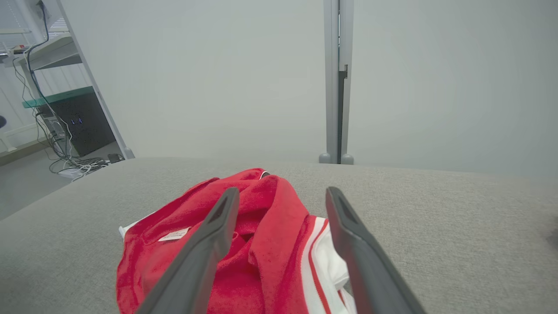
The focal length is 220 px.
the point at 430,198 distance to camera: 10.8 in
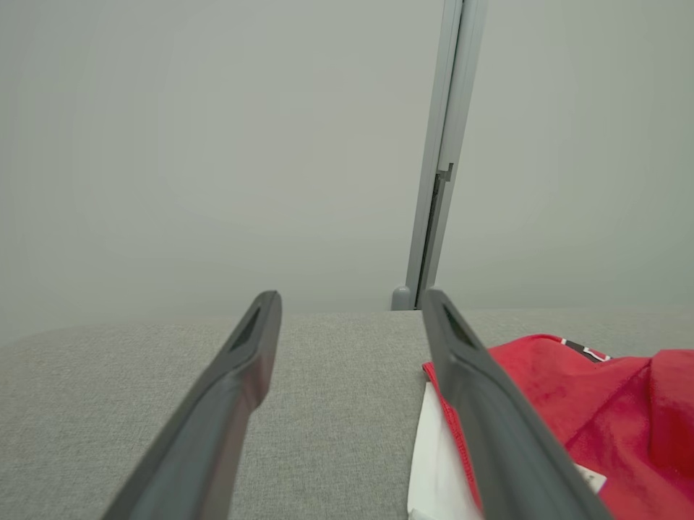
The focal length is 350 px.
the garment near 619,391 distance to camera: 8.8 in
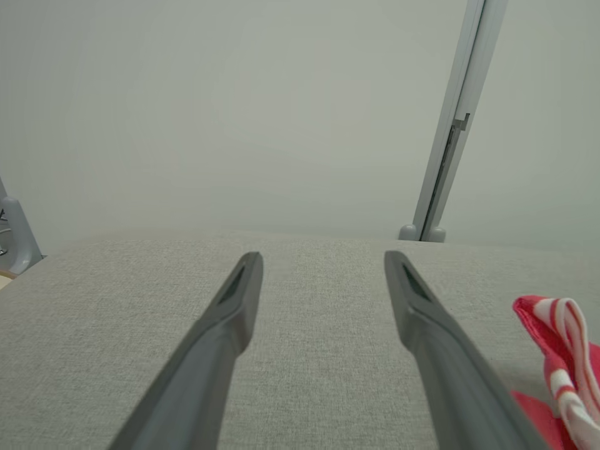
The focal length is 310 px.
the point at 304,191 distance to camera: 28.2 in
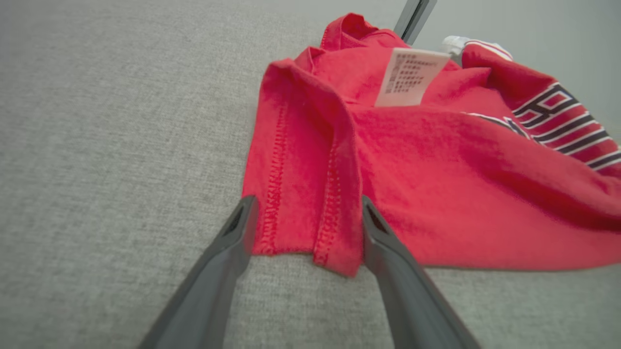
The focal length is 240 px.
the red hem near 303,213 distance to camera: 4.2 in
